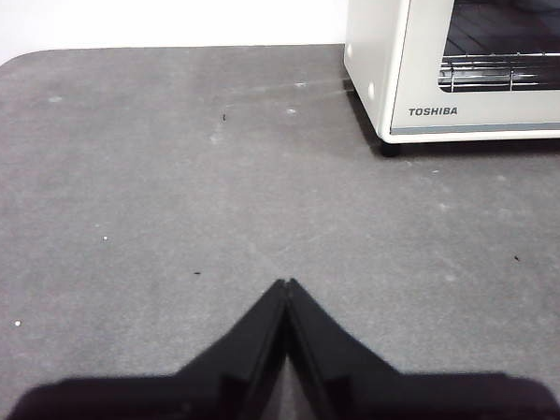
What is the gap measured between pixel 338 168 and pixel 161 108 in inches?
9.06

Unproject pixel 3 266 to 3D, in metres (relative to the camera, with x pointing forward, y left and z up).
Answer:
(0.289, 0.186, -0.038)

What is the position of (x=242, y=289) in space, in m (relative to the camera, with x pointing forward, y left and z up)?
(0.270, 0.024, -0.050)

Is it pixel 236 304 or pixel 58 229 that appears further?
pixel 58 229

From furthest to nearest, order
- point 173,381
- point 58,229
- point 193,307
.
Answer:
point 58,229 → point 193,307 → point 173,381

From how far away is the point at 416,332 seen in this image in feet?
0.79

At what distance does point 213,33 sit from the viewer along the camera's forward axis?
0.66 meters

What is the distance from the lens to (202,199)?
34.6 cm

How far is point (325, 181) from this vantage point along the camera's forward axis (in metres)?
0.37

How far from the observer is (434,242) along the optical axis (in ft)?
0.99

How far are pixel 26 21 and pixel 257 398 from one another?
29.13 inches

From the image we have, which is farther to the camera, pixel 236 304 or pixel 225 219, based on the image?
pixel 225 219

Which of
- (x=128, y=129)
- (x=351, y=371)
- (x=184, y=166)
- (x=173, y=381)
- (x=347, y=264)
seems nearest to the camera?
(x=173, y=381)

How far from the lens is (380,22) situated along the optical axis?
0.36m

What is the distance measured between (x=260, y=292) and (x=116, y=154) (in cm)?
22.4

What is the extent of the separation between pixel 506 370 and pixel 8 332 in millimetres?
275

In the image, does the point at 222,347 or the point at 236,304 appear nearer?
the point at 222,347

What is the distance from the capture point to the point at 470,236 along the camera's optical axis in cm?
30.7

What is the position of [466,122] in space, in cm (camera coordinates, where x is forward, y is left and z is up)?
(35.9, -15.8, 7.5)

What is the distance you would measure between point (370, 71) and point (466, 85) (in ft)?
0.30

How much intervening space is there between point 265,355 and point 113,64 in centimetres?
62.2

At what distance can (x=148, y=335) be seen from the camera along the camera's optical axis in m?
0.24

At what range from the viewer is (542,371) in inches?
8.71
